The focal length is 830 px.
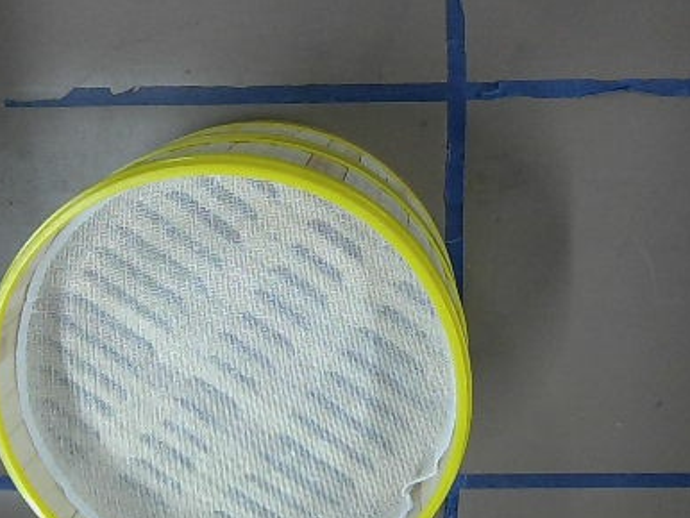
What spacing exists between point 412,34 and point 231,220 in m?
0.145

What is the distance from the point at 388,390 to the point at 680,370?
193 millimetres

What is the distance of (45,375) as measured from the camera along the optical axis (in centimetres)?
41.1

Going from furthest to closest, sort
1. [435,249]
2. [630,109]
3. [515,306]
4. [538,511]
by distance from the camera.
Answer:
[538,511]
[515,306]
[630,109]
[435,249]

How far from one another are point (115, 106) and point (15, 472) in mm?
197

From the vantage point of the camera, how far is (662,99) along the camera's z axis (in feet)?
1.441

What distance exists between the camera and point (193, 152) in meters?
0.365

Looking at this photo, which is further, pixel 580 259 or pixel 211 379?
pixel 580 259

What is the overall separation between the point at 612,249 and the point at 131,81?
0.282m

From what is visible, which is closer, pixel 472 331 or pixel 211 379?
pixel 211 379

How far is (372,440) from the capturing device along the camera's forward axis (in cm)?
40.7

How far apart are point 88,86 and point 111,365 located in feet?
0.514

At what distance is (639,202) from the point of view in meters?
0.455

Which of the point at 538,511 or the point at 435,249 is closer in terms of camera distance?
the point at 435,249

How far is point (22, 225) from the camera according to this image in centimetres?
48.4

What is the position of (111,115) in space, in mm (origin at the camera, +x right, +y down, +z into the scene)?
(-128, -79, 463)

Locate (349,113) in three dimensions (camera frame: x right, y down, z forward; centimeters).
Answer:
(0.3, -7.9, 45.3)

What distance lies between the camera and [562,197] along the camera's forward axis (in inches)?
18.00

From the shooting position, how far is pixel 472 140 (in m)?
0.452

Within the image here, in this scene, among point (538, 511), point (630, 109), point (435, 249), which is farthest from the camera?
point (538, 511)

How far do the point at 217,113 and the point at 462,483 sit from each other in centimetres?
26.5

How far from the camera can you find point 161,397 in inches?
16.19

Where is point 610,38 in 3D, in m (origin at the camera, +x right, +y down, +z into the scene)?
(0.140, -0.117, 0.433)
